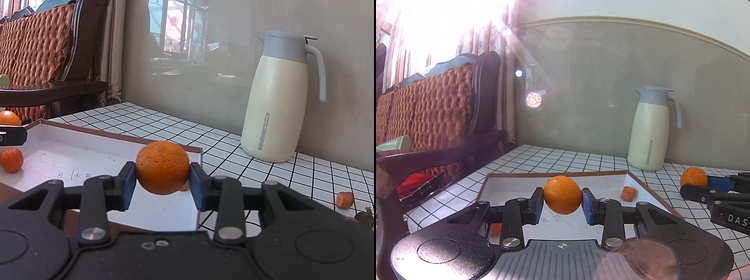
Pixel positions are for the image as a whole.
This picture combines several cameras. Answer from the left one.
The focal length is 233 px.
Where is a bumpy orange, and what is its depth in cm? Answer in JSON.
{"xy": [162, 167], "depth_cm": 12.7}
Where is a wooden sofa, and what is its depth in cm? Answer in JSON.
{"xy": [28, 56], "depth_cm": 86.8}
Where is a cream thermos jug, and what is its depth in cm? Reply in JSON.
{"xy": [277, 100], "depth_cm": 42.1}
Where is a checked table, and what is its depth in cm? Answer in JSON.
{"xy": [308, 181], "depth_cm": 37.5}
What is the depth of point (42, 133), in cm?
43.9
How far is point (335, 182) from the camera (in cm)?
36.4
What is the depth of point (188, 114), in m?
0.715
